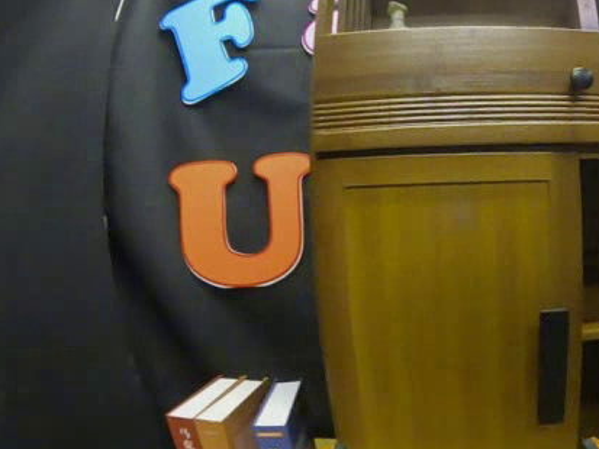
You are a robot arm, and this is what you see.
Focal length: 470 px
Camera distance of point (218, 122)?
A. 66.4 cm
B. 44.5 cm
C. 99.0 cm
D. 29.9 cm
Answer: C
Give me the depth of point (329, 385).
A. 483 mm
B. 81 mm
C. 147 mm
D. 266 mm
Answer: A
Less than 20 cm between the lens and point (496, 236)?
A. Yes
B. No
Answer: B
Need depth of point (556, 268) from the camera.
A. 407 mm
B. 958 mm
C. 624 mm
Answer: A
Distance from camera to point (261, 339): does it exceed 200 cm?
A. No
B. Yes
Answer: A
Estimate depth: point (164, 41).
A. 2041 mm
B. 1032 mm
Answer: B
